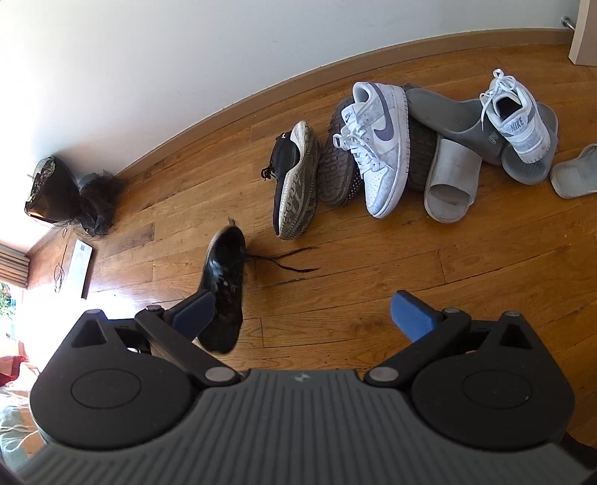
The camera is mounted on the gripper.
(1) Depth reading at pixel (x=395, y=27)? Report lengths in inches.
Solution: 20.1
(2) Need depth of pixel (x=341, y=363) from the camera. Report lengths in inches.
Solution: 18.0
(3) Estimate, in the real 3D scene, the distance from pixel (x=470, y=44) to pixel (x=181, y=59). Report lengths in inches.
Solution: 29.9
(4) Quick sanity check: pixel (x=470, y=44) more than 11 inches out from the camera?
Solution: Yep
